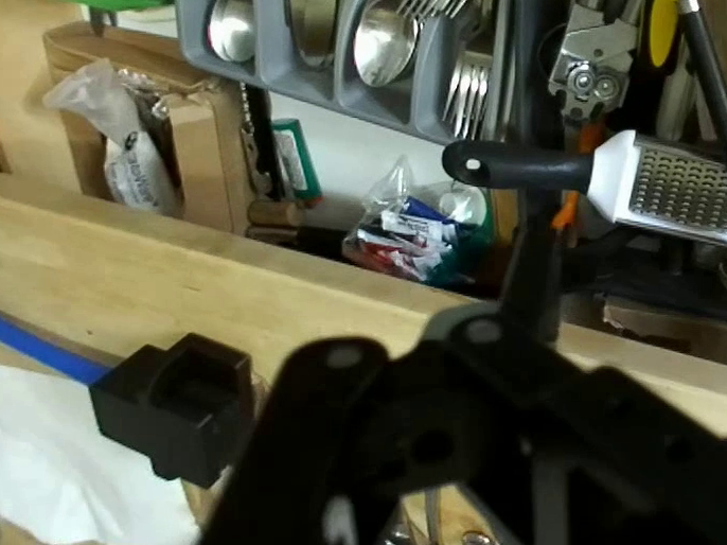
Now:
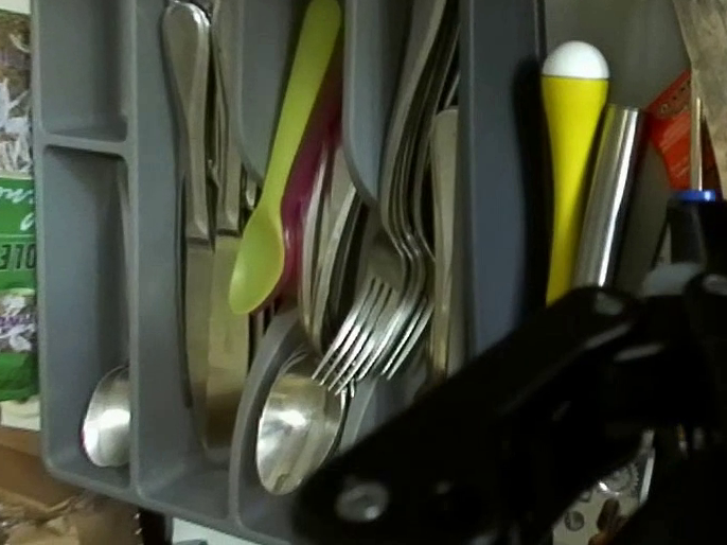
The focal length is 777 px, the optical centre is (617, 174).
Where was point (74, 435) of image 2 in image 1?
[201, 37]
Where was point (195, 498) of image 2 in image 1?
[304, 87]
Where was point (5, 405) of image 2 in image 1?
[123, 12]
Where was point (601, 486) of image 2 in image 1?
[595, 92]
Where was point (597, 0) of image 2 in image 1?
out of view
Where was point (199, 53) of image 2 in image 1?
out of view
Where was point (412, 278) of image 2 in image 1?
out of view
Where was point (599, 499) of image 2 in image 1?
[591, 101]
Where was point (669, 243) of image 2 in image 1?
out of view
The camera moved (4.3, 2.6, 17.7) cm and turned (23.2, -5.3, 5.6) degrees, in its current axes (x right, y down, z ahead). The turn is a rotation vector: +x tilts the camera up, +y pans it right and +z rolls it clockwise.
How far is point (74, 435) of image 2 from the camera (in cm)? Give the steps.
Same point in image 1: (201, 37)
Lens distortion: small
Corrected for the turn = (201, 37) rotated by (-23.2, 5.3, -5.6) degrees = (287, 393)
Parallax in x = 287 − 74 = 213 px
Pixels from centre = 287 − 617 = -330 px
Depth = (focal length × move right − pixels from centre × move ahead) / parallax = (777 × 4.3 − (-330) × 17.7) / 213 = (3341.1 − (-5841)) / 213 = 9182.1 / 213 = 43.1 cm
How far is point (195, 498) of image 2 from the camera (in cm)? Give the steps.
Same point in image 1: (304, 87)
Lens distortion: small
Corrected for the turn = (304, 87) rotated by (-23.2, 5.3, -5.6) degrees = (382, 435)
Parallax in x = 382 − 195 = 187 px
Pixels from centre = 382 − 617 = -235 px
Depth = (focal length × move right − pixels from centre × move ahead) / parallax = (777 × 4.3 − (-235) × 17.7) / 187 = (3341.1 − (-4159.5)) / 187 = 7500.6 / 187 = 40.1 cm
